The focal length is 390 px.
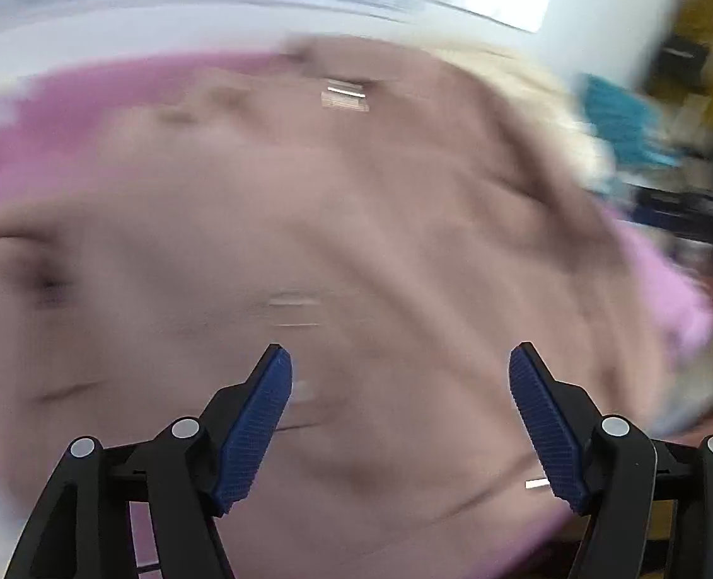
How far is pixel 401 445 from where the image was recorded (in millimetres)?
222

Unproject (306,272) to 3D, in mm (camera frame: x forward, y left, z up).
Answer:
(281, 37, 12)

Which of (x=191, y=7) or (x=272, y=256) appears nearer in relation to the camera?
(x=272, y=256)

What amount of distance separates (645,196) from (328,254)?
1.023 feet

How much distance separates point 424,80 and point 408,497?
42.1 cm

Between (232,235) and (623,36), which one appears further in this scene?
(623,36)

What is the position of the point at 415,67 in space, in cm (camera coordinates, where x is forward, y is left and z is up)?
(40.1, -6.5, 25.9)

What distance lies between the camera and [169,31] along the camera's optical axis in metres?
0.359

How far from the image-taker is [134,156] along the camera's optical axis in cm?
29.1

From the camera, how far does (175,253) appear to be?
255 mm

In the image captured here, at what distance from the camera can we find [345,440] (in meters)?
0.220

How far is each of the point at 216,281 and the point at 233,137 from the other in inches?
6.48

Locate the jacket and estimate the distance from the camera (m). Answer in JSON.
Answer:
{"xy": [306, 235], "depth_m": 0.297}

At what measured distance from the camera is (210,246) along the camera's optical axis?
0.267 m

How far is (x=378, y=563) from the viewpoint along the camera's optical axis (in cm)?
17.5

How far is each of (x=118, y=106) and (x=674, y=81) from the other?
59.62 inches

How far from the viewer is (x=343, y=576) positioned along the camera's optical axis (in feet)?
0.542

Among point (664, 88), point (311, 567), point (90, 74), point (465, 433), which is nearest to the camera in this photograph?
point (311, 567)
